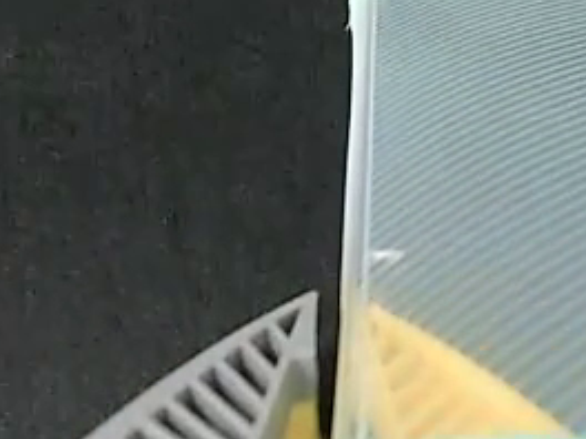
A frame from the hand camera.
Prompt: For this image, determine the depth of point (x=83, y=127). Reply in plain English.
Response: Point (x=83, y=127) appears at a camera distance of 263 mm.

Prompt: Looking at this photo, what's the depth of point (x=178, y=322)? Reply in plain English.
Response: Point (x=178, y=322) lies at roughly 273 mm from the camera.

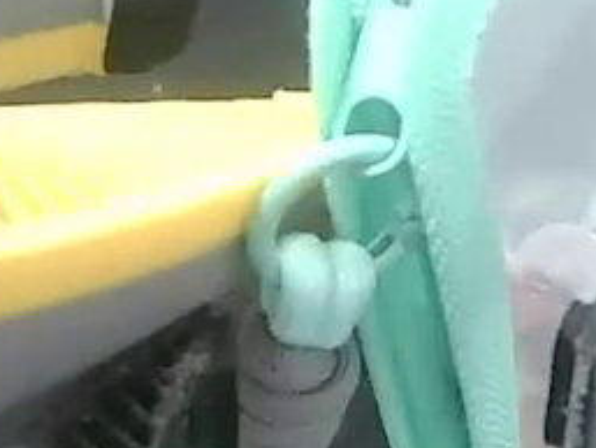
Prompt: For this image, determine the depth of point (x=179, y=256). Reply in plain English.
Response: Point (x=179, y=256) appears at a camera distance of 107 mm.

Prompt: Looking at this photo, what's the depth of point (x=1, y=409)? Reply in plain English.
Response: Point (x=1, y=409) lies at roughly 101 mm from the camera.

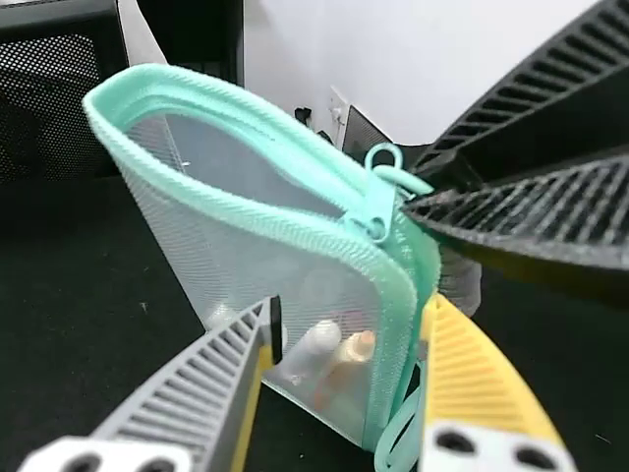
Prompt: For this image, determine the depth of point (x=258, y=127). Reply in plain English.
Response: Point (x=258, y=127) appears at a camera distance of 146 mm.

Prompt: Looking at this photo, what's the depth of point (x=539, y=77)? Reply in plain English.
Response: Point (x=539, y=77) lies at roughly 97 mm from the camera.

